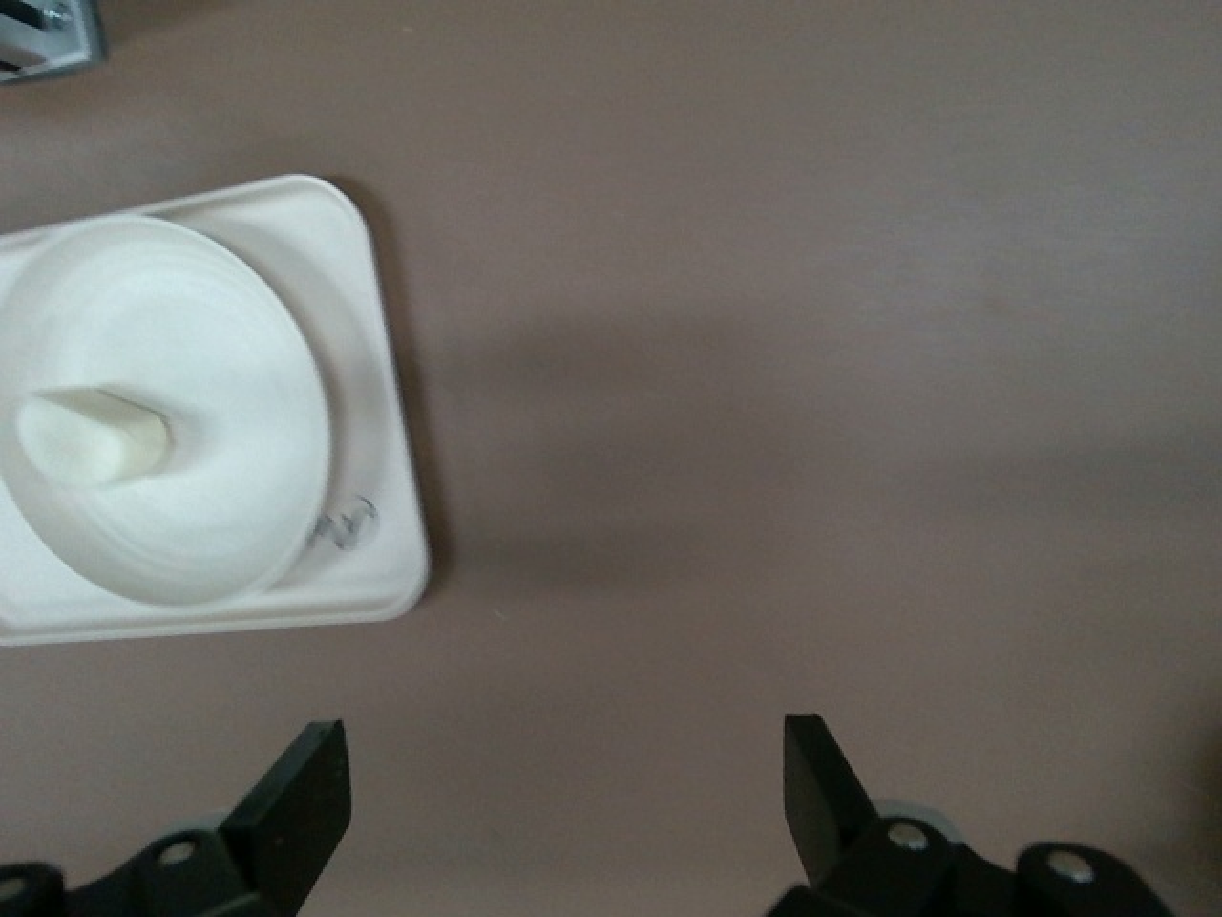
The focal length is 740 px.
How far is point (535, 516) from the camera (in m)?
0.368
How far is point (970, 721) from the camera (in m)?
0.347
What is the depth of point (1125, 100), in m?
0.289
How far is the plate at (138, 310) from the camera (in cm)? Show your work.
Physical span ≈ 20.6 cm
Opposite edges: (166, 222), (166, 604)
Span in pixels = 604 − 222 = 382 px
Distance from the camera = focal length × physical span / span in pixels = 740 × 20.6 / 382 = 39.9 cm
